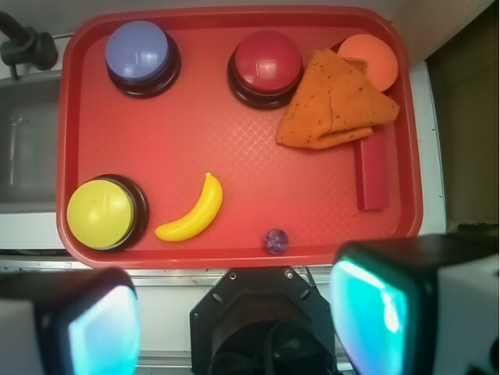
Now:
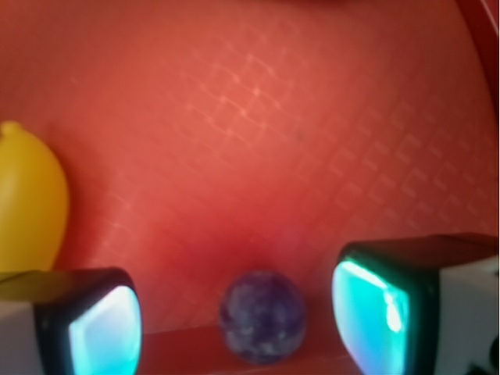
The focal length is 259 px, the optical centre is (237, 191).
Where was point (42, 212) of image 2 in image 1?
[219, 202]
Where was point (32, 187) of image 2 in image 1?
[218, 194]
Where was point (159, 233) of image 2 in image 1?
[246, 214]
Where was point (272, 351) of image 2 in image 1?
[279, 246]
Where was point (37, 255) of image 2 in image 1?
[214, 214]
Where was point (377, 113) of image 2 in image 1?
[317, 190]
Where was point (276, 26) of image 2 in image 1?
[292, 158]
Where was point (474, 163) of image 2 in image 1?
[345, 209]
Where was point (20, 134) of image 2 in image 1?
[213, 178]
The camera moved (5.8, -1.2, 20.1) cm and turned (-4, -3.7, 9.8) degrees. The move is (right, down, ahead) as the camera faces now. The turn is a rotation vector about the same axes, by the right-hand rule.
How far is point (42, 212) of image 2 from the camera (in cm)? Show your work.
In image 1: (219, 202)
Lens distortion: too large to triangulate
Depth ≈ 7.5 cm
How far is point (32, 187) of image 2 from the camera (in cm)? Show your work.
In image 1: (218, 194)
Lens distortion: too large to triangulate
Depth ≈ 7.3 cm
